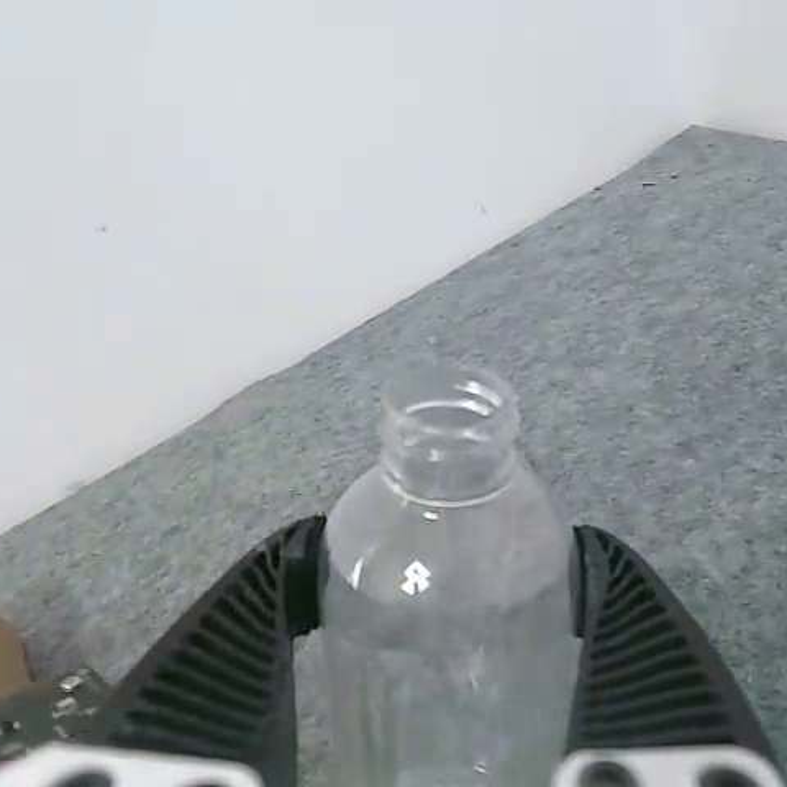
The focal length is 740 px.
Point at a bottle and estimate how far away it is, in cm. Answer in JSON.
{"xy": [451, 643], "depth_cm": 11.5}
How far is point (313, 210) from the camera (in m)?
0.48
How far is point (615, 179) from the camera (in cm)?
57.5
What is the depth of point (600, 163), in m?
0.57
